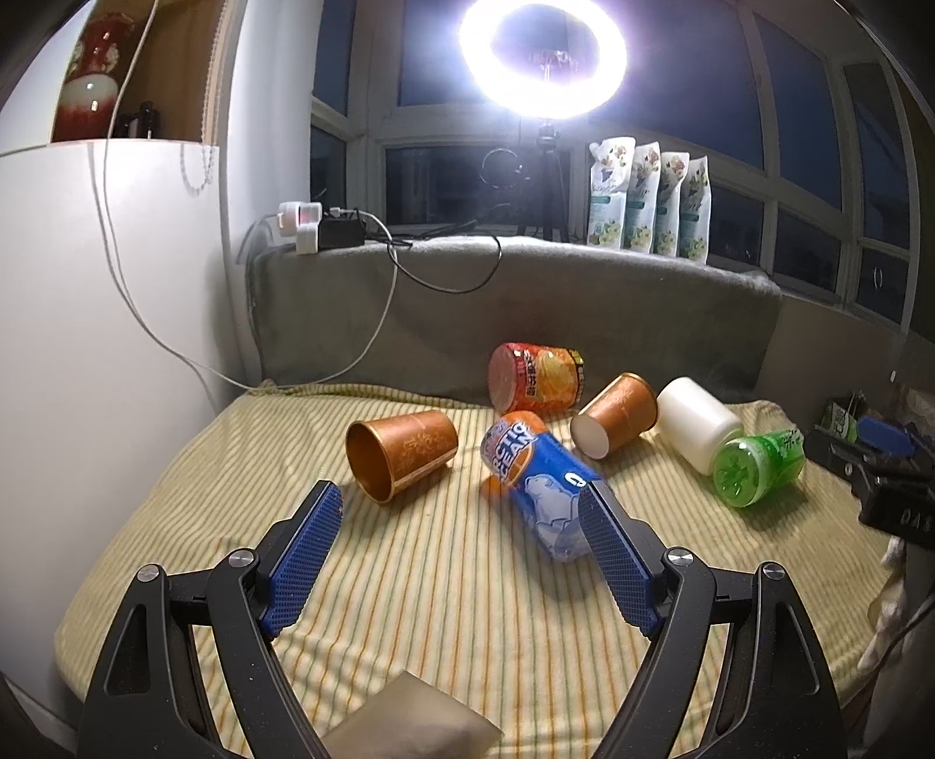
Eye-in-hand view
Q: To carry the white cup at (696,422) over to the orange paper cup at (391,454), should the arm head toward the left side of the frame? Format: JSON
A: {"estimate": "yes"}
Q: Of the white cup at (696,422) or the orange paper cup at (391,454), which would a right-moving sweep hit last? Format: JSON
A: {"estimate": "the white cup"}
